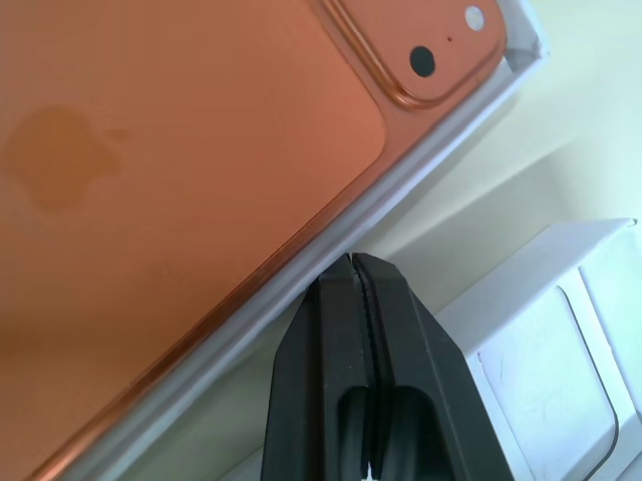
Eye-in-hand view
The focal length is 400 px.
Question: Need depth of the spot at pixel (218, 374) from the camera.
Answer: Somewhere near 75 mm.

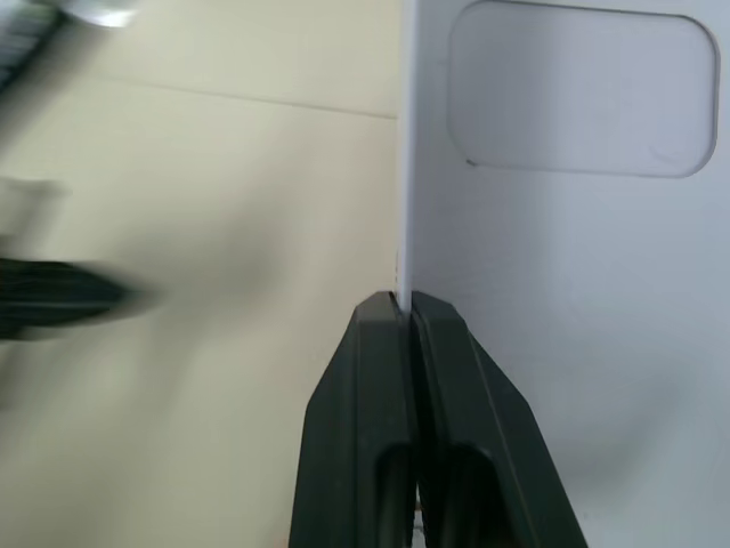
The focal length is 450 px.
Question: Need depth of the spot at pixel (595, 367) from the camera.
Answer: Somewhere near 105 mm.

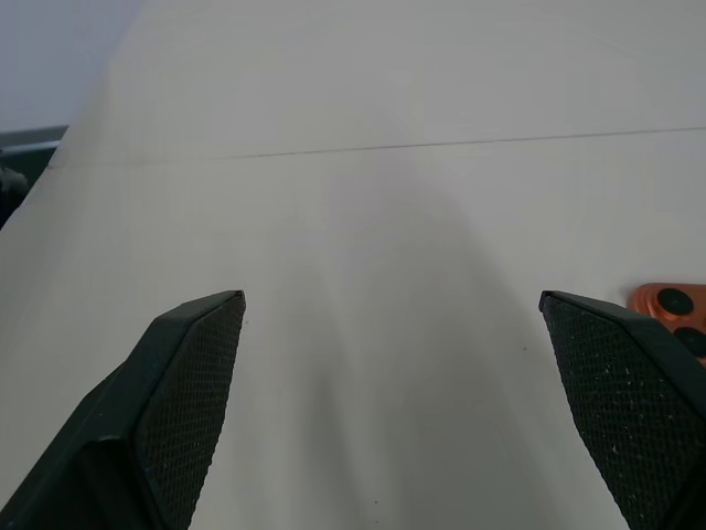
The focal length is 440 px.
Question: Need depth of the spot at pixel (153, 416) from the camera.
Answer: Somewhere near 59 mm.

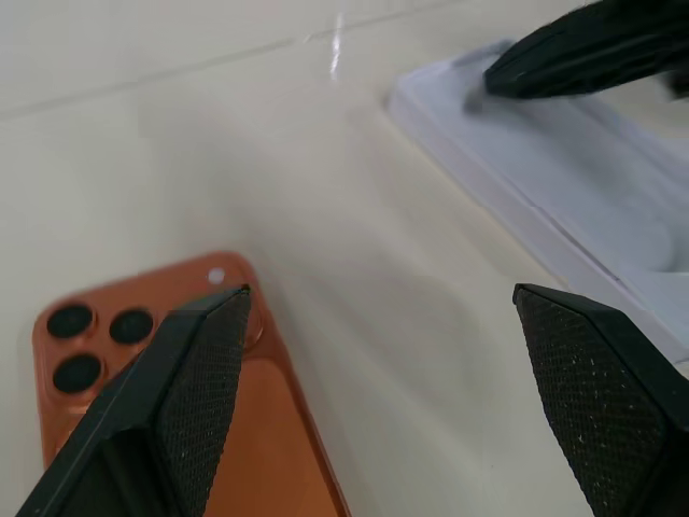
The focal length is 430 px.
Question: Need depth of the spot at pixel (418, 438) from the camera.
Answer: Somewhere near 140 mm.

